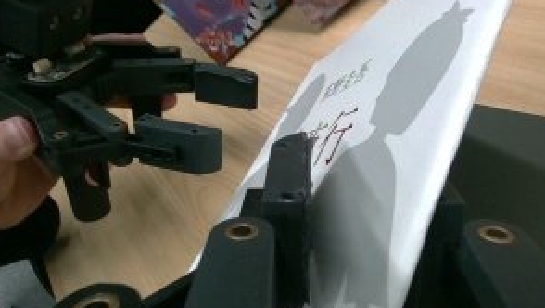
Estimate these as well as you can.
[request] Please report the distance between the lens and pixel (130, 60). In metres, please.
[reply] 0.250 m
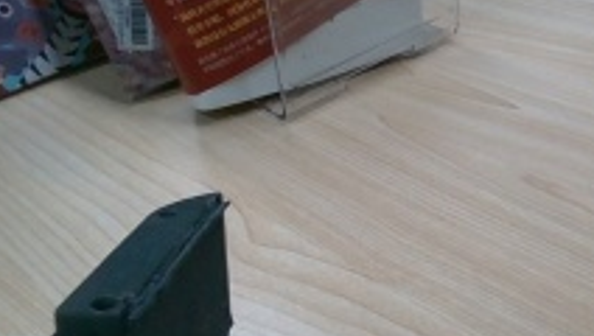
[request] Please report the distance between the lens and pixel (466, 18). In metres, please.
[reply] 0.431 m
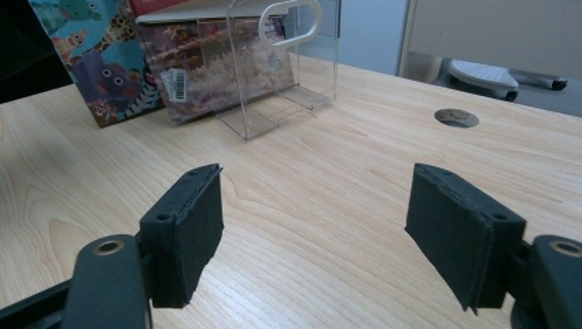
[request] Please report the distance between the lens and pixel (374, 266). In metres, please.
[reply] 0.204 m
